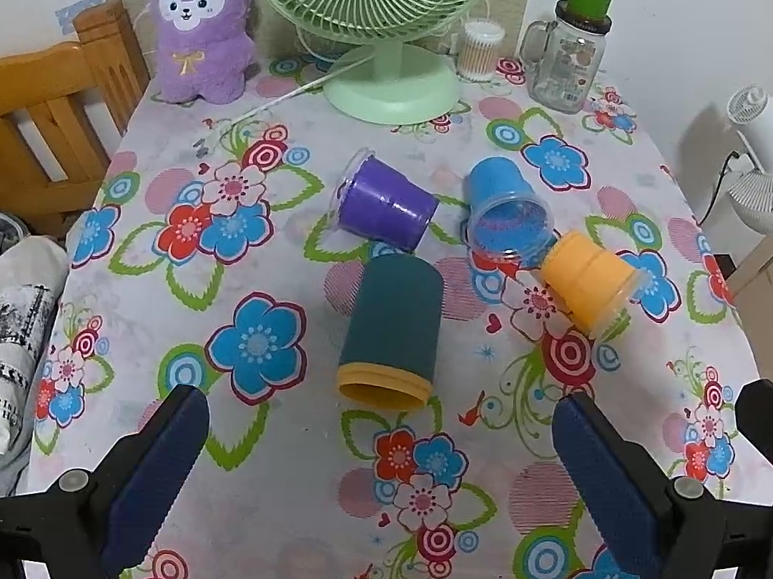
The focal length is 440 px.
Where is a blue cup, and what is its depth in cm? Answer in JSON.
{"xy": [510, 220], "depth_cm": 38.5}
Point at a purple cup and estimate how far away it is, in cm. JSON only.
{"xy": [382, 204], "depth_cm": 36.0}
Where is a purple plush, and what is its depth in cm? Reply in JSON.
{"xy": [200, 1], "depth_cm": 42.3}
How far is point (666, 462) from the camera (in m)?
0.29
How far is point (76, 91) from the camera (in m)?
0.53
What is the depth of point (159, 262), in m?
0.39
